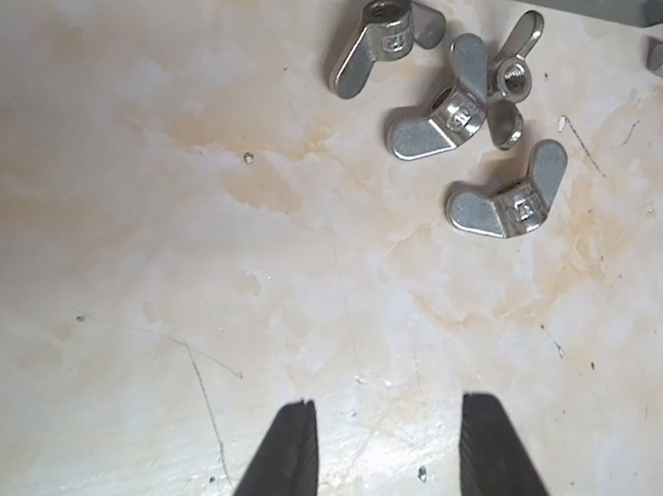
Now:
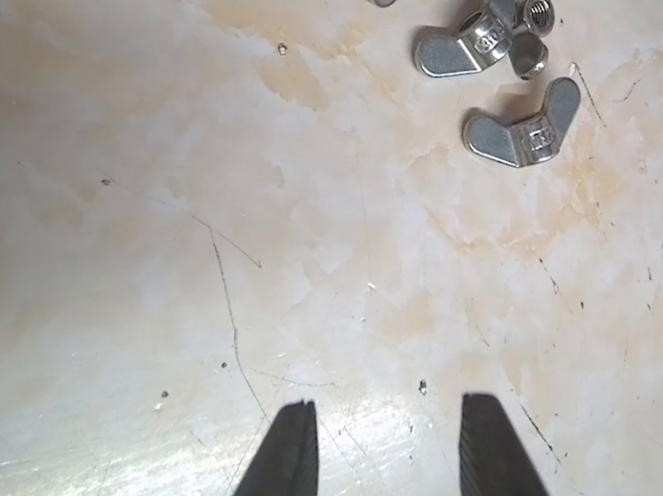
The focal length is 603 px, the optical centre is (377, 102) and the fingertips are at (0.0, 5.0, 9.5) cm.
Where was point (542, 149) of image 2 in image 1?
[528, 218]
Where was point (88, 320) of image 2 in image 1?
[73, 453]
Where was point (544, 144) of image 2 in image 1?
[530, 213]
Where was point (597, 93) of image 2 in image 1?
[592, 143]
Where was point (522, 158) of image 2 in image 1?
[508, 229]
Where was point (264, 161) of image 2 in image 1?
[237, 272]
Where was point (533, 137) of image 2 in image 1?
[518, 206]
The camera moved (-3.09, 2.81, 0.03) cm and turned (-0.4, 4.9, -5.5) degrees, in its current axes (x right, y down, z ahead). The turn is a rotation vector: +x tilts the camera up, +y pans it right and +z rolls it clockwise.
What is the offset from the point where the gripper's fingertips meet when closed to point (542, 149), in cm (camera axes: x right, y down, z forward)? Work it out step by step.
Same point in image 1: (528, 218)
Lens distortion: small
With the camera's turn undone = (528, 218) rotated by (0.4, -4.9, 5.5) degrees = (463, 223)
Shift in x = 463 − 542 = -79 px
Pixels from centre = 463 − 377 = 86 px
Depth = (focal length × move right − pixels from centre × move ahead) / shift = (603 × (-3.09) − 86 × 0.03) / (-79) = (-1863.27 − 2.58) / (-79) = -1865.85 / (-79) = 23.6 cm
Right of the camera = (x − centre x) × depth / focal length = (542 − 377) × 23.6 / 603 = 6.5 cm
Down from the camera = (y − centre y) × depth / focal length = (149 − 102) × 23.6 / 603 = 1.8 cm
Offset = (right, down, depth) − fingertips = (6.5, 1.8, 23.6) − (0.0, 5.0, 9.5) = (6.5, -3.2, 14.1) cm
Between the fingers? no
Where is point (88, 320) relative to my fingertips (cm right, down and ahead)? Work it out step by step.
Same point in image 1: (73, 453)
Lens distortion: small
With the camera's turn undone = (73, 453) rotated by (0.4, -4.9, 5.5) degrees = (-28, 431)
Shift in x = -28 − 88 = -116 px
Pixels from centre = -28 − 377 = -405 px
Depth = (focal length × move right − pixels from centre × move ahead) / shift = (603 × (-3.09) − (-405) × 0.03) / (-116) = (-1863.27 − (-12.15)) / (-116) = -1851.12 / (-116) = 16.0 cm
Right of the camera ≈ -7.6 cm
Down from the camera ≈ 5.4 cm
Offset = (right, down, depth) − fingertips = (-7.6, 5.4, 16.0) − (0.0, 5.0, 9.5) = (-7.6, 0.4, 6.5) cm
Between the fingers? no
